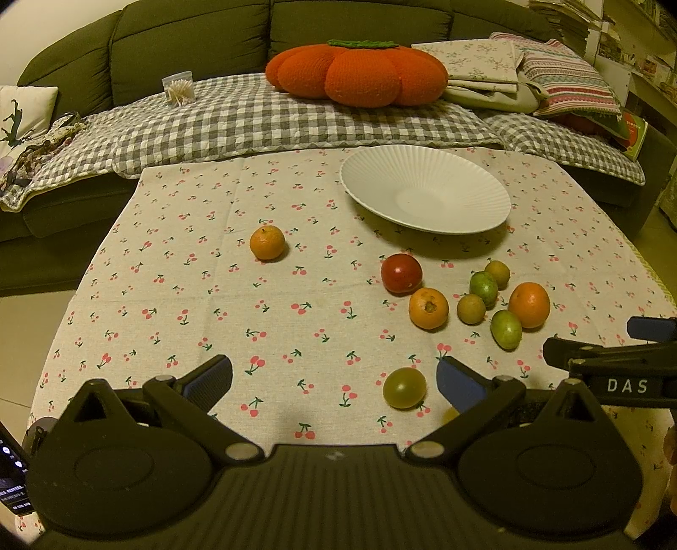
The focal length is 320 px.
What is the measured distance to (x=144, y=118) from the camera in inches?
22.84

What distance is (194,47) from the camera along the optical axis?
709 millimetres

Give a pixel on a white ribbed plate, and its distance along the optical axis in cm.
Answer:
(423, 178), 40.8 cm

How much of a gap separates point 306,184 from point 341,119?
166 mm

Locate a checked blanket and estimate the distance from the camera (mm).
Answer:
(237, 123), 465 mm

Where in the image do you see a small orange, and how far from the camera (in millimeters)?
[267,242], 303 millimeters

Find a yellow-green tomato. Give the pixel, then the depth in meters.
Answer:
(404,387), 0.199 meters

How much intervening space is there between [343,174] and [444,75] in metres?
0.401

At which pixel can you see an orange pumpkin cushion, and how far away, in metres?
(360, 74), 0.430 metres

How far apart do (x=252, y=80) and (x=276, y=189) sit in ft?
1.774

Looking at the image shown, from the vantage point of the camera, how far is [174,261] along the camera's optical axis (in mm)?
315

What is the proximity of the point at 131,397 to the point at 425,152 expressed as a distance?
0.453 metres

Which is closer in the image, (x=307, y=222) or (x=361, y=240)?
(x=361, y=240)

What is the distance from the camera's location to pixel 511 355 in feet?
0.773

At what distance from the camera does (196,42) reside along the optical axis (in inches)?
27.64

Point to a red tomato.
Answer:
(401, 273)

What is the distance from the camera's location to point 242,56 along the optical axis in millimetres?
755

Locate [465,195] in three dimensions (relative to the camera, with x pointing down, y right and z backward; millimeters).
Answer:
(-116, 171, -377)

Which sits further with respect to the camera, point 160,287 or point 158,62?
point 158,62

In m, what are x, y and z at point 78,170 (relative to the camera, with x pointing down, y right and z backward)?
(-0.224, -0.506, -0.438)

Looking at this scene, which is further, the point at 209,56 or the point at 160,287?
the point at 209,56

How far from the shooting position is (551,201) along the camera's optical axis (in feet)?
1.355

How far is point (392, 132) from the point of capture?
48.7cm
